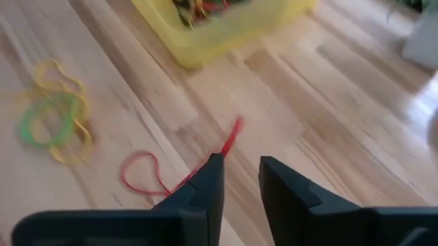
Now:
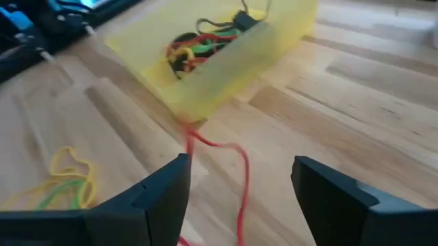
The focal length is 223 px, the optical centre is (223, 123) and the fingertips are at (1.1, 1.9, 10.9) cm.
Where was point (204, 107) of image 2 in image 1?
[205, 56]
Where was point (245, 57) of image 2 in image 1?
[253, 18]
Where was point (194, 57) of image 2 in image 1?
[201, 1]
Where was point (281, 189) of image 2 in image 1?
[258, 142]
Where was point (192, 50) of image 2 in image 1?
out of view
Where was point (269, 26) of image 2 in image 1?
out of view
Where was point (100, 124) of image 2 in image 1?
[89, 43]
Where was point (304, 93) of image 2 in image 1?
[292, 66]
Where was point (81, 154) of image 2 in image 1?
[68, 70]
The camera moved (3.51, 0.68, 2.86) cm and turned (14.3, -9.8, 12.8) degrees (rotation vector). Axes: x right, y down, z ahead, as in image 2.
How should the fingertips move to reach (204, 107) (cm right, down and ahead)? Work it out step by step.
Same point in image 1: (205, 56)
Lens distortion: small
Corrected for the turn = (205, 56) rotated by (-14.3, 9.8, -12.8) degrees = (235, 115)
Disparity in x = 235 - 204 = 31 px
Pixels from centre = 235 - 223 = 12 px
Depth = (focal length × move right - pixels from centre × move ahead) / disparity = (223 × 3.51 - 12 × 2.86) / 31 = (782.73 - 34.32) / 31 = 748.41 / 31 = 24.1 cm
Right of the camera = (x - centre x) × depth / focal length = (204 - 223) × 24.1 / 223 = -2.1 cm
Down from the camera = (y - centre y) × depth / focal length = (107 - 123) × 24.1 / 223 = -1.7 cm
Offset = (right, down, depth) - fingertips = (-2.1, -1.7, 24.1) - (1.1, 1.9, 10.9) = (-3.2, -3.6, 13.2) cm
If I closed now, would that point be between the fingertips? no
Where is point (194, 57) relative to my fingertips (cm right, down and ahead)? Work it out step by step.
Same point in image 1: (201, 1)
Lens distortion: small
Corrected for the turn = (201, 1) rotated by (-14.3, 9.8, -12.8) degrees = (221, 69)
Disparity in x = 221 - 194 = 27 px
Pixels from centre = 221 - 223 = -2 px
Depth = (focal length × move right - pixels from centre × move ahead) / disparity = (223 × 3.51 - (-2) × 2.86) / 27 = (782.73 - (-5.72)) / 27 = 788.45 / 27 = 29.2 cm
Right of the camera = (x - centre x) × depth / focal length = (194 - 223) × 29.2 / 223 = -3.8 cm
Down from the camera = (y - centre y) × depth / focal length = (57 - 123) × 29.2 / 223 = -8.6 cm
Offset = (right, down, depth) - fingertips = (-3.8, -8.6, 29.2) - (1.1, 1.9, 10.9) = (-4.9, -10.5, 18.3) cm
If I closed now, would that point be between the fingertips? no
